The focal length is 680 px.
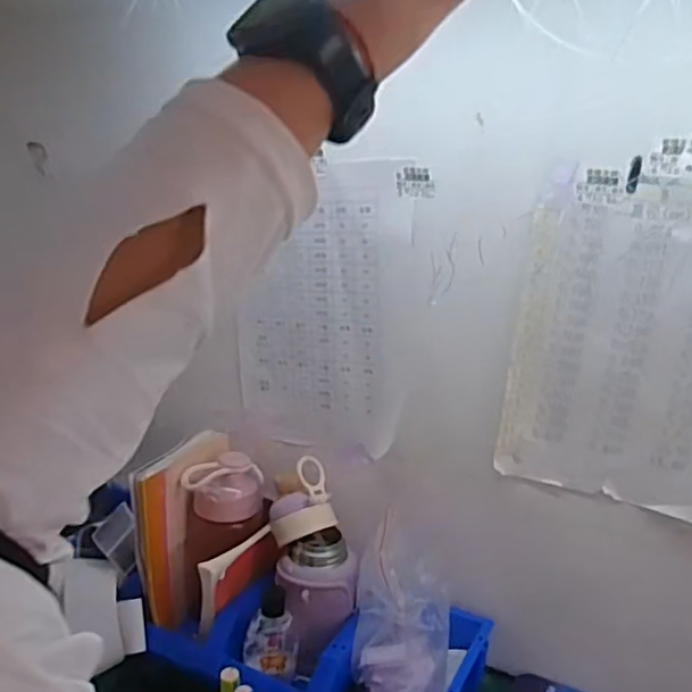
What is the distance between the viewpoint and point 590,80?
0.560 m

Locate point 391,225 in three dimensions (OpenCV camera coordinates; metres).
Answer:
(0.043, -0.113, 0.669)

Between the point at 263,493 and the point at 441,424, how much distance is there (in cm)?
21.4

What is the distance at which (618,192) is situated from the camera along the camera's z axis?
22.57 inches

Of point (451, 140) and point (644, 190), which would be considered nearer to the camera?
point (644, 190)

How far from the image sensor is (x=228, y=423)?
0.789 metres

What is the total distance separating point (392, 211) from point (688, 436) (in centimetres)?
33.4

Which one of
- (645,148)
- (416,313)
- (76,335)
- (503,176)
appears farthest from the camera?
(416,313)

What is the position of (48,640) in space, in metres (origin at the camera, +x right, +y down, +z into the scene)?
(-0.089, 0.087, 0.192)

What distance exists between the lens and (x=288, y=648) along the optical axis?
65.0 cm

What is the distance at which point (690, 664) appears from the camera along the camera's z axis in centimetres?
64.7

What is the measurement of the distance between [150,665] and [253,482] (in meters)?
0.216

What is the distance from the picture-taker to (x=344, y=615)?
656mm

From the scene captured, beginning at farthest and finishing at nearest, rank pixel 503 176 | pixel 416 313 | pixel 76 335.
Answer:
1. pixel 416 313
2. pixel 503 176
3. pixel 76 335

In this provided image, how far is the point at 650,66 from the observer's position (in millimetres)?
540

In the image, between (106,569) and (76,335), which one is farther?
(106,569)

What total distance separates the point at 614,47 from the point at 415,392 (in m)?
0.342

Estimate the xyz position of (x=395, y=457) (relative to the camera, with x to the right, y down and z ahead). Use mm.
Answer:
(53, 120, 714)

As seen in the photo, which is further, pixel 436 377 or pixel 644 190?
pixel 436 377

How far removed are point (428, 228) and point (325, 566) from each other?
352mm

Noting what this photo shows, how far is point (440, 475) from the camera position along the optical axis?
27.94 inches

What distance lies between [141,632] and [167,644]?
1.21 inches

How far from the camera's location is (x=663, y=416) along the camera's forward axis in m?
0.580
